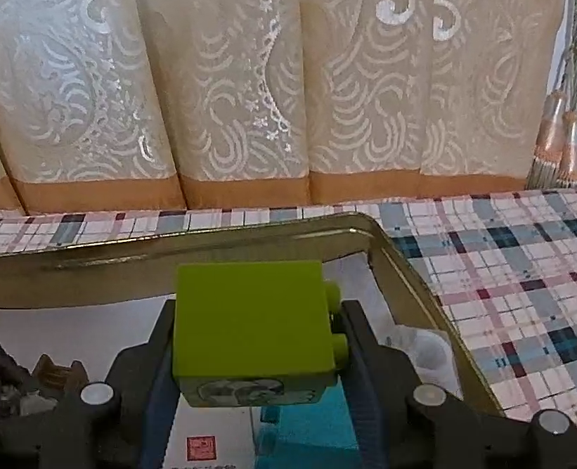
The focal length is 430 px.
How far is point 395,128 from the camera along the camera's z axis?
0.299m

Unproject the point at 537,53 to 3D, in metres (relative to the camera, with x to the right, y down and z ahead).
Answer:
(0.192, -0.131, 0.267)

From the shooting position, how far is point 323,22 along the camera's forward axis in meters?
0.248

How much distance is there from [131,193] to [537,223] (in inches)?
12.92

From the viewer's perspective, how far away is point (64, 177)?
305 mm

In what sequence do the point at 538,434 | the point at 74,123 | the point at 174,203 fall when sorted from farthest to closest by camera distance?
the point at 174,203, the point at 74,123, the point at 538,434

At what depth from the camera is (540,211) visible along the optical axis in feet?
1.083

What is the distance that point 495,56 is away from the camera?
0.878ft

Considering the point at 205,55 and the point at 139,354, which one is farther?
the point at 205,55

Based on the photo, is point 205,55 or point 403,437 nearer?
point 403,437

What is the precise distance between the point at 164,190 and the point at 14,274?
137 mm

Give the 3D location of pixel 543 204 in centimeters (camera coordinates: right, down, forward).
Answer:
(22.9, -2.2, 33.8)

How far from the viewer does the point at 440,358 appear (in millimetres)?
151

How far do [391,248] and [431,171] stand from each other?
0.461ft

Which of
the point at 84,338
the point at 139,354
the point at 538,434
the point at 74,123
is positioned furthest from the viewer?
the point at 74,123

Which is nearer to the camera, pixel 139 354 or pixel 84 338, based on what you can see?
pixel 139 354

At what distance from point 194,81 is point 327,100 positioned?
0.091 m

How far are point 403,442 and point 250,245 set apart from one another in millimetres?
178

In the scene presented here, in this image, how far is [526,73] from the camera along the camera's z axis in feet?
0.910

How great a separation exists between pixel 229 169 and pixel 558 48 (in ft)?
1.043

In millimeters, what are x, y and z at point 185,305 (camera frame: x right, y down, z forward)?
(-25, 18, 103)

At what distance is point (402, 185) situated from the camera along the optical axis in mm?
333

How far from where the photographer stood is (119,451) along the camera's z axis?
2.64 inches
